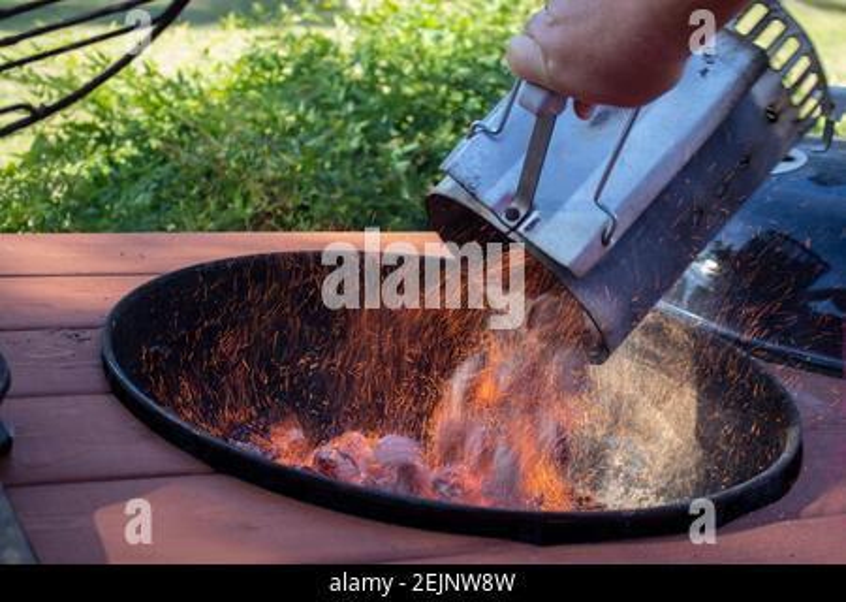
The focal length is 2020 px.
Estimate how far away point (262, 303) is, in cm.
166.4
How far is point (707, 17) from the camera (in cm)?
117.3
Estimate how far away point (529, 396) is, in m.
1.651
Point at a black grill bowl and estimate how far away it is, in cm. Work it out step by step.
Location: (313, 379)
Edges: (104, 345), (798, 458)
Size in the image = √((798 - 104)² + (458 - 345)²) = 703 px
Actual size ≈ 56.0 cm
Depth = focal length · actual size / size in the image = 2020 · 56.0 / 703 = 160.9 cm
